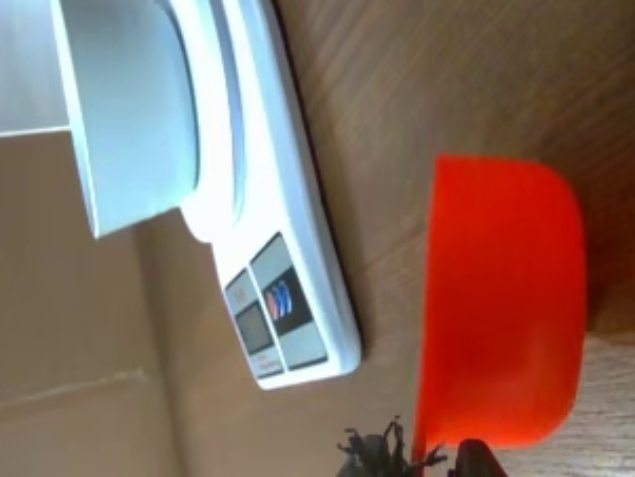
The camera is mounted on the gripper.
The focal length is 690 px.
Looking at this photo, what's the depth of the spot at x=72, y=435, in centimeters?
about 107 cm
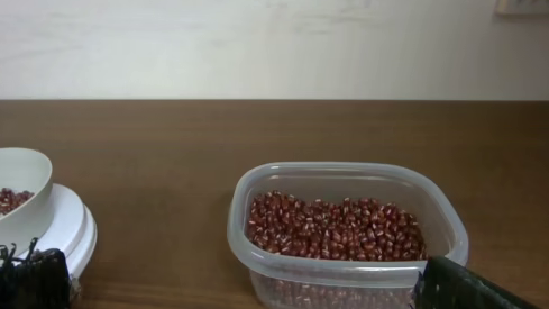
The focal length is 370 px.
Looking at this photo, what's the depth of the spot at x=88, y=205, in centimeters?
about 38 cm
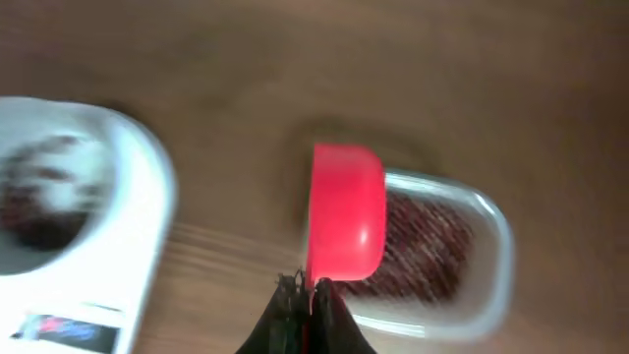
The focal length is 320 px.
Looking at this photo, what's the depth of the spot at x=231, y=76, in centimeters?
about 33 cm
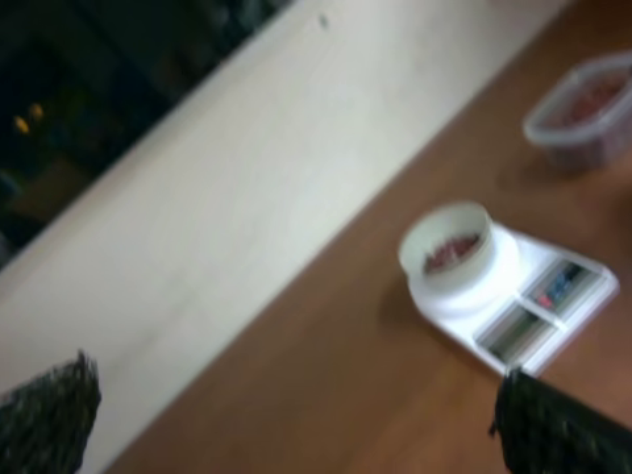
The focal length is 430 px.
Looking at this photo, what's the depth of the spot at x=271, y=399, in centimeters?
about 65 cm
